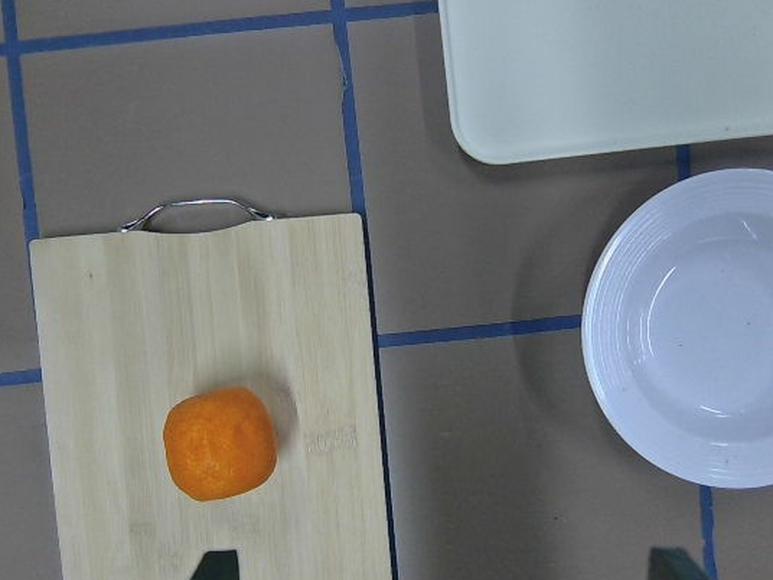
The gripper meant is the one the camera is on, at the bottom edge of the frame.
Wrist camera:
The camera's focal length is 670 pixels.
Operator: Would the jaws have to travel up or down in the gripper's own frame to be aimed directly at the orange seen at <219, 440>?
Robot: Down
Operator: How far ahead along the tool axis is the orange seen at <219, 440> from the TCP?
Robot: 26.6 cm
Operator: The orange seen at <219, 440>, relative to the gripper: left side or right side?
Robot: Left
